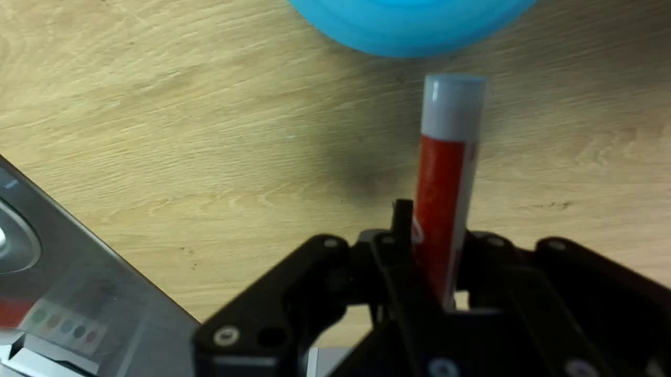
**Pick the farther one: pixel (290, 69) or the marker at (443, 183).
A) the marker at (443, 183)
B) pixel (290, 69)**
B

**Which is closer to the camera if you compare pixel (19, 198) and the blue container at (414, 31)?
A) the blue container at (414, 31)
B) pixel (19, 198)**
A

**What depth does the camera see pixel (241, 321) at?
A) 90 millimeters
B) 157 millimeters**
A

